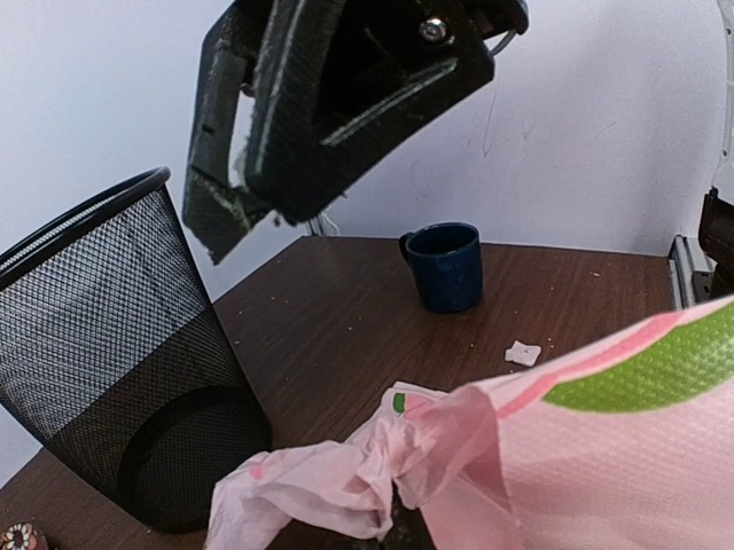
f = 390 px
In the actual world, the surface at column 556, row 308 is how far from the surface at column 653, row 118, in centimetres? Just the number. 31.3
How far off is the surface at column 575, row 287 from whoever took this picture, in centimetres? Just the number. 45.0
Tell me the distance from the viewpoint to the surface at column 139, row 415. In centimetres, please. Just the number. 25.6
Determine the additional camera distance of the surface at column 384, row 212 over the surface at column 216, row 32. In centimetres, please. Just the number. 66.5
